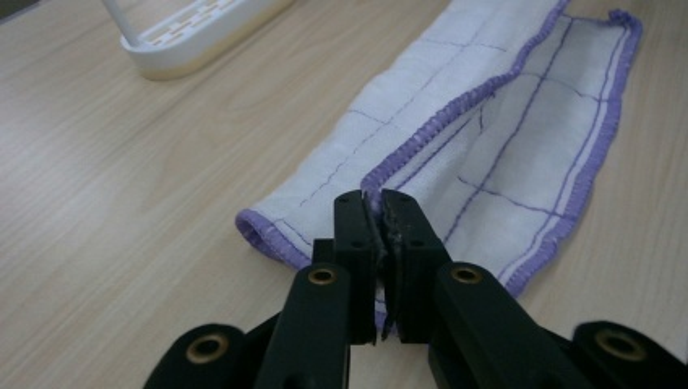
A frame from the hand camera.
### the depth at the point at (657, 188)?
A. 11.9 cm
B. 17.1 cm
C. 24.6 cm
B

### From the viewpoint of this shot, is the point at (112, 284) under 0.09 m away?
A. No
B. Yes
A

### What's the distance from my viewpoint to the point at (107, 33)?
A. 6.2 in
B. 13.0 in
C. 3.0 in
B

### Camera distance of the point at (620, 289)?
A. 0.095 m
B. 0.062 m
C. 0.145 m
C

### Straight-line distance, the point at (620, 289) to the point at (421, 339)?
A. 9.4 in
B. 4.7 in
B

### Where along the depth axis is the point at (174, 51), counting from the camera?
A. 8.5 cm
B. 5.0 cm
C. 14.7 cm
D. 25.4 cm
D

